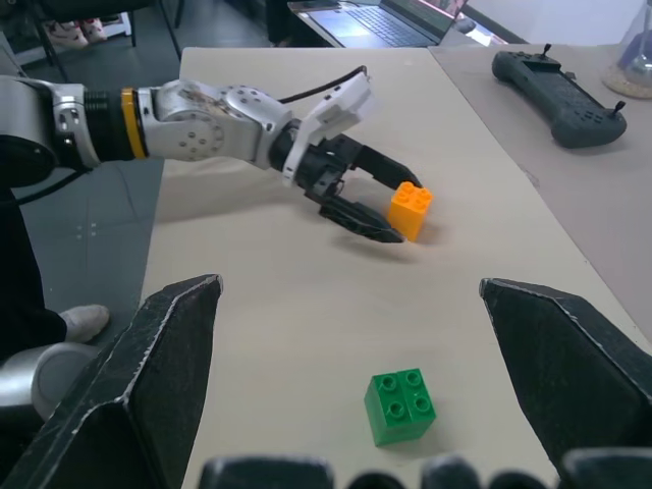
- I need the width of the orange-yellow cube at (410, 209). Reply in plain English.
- Looks like 3.2 cm.
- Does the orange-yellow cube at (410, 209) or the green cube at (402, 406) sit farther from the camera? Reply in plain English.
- Looks like the orange-yellow cube.
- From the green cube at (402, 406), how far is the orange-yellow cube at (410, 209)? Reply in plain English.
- About 17.3 cm apart.
